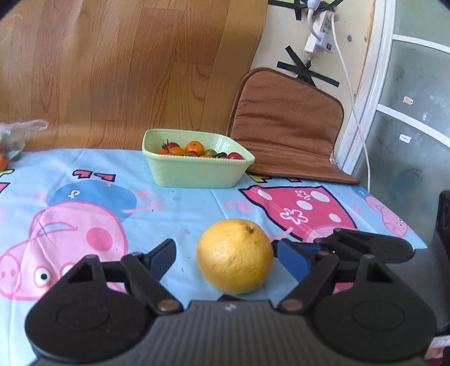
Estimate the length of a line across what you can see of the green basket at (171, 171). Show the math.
Actual span: about 15.8 cm
Opposite edges: (145, 156), (253, 163)
Span in the image = sqrt((253 - 145)^2 + (163 - 156)^2) = 108 px
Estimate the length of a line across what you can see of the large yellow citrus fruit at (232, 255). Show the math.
Actual span: about 6.3 cm
Opposite edges: (196, 248), (271, 263)
Span in the image = sqrt((271 - 196)^2 + (263 - 248)^2) = 76 px
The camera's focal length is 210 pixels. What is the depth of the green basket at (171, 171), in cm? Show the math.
Distance from the camera = focal length * actual span / span in the image = 210 * 15.8 / 108 = 30.7 cm
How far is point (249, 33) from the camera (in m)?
0.36
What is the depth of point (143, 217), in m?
0.23
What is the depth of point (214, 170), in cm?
30.0
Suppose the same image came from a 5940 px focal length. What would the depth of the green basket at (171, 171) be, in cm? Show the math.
Distance from the camera = focal length * actual span / span in the image = 5940 * 15.8 / 108 = 869.0 cm
